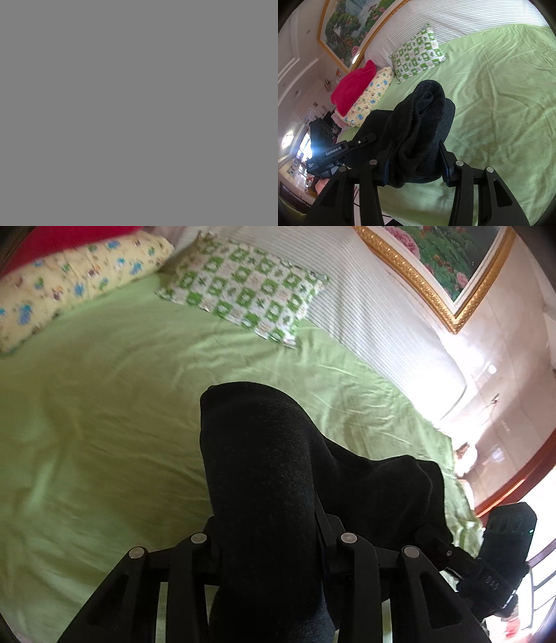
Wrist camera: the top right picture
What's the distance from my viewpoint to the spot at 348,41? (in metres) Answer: 0.825 m
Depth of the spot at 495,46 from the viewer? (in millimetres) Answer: 257 mm
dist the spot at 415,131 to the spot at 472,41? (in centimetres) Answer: 49.0 cm
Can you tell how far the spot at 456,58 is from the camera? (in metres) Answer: 0.388 m
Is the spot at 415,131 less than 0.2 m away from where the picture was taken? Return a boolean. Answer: True
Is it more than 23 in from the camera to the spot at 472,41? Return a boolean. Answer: False
